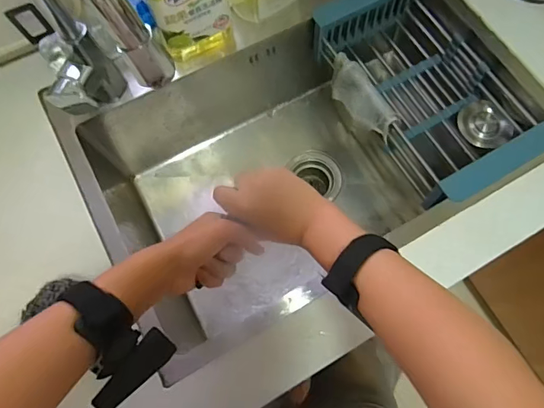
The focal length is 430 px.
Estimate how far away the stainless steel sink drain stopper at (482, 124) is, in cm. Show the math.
Endpoints: (464, 106), (502, 144)
Actual span ≈ 8.5 cm
Span in the image = sqrt((502 - 464)^2 + (144 - 106)^2) = 54 px
Distance from the camera = focal length * actual span / span in the image = 430 * 8.5 / 54 = 67.7 cm
